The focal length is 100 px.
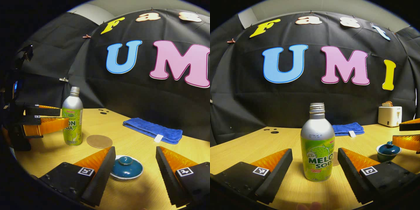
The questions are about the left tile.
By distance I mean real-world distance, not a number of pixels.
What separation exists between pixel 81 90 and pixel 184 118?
1040mm

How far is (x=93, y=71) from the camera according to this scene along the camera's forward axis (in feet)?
3.200

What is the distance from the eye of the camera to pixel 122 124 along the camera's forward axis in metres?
0.579

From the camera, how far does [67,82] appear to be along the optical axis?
108.9 centimetres

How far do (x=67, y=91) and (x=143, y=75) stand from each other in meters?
0.918

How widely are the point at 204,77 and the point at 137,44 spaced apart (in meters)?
0.551

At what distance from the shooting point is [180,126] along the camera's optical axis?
1.369 ft

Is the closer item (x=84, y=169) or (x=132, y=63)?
(x=84, y=169)

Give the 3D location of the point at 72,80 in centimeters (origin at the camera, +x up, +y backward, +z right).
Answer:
(34.2, -109.1, -43.5)

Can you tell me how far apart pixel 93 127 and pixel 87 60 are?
1012 millimetres

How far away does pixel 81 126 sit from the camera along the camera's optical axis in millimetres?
303

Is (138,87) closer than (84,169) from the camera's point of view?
No

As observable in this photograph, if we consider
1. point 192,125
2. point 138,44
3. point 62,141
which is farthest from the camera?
point 138,44

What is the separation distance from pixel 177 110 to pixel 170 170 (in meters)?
0.515

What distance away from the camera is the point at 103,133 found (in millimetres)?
430

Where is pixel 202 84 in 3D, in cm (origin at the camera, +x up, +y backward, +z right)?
(13.5, -27.4, 48.9)

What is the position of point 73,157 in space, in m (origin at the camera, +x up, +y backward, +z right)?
(-0.171, -0.234, -0.113)

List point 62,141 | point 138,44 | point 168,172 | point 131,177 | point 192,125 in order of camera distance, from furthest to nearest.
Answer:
point 138,44 → point 192,125 → point 62,141 → point 131,177 → point 168,172

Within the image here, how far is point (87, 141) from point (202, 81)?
0.647m

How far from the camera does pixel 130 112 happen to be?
70.0cm

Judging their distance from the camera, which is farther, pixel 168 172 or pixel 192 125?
pixel 192 125

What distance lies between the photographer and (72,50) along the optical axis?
1.049 meters

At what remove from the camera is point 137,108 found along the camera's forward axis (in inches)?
25.33
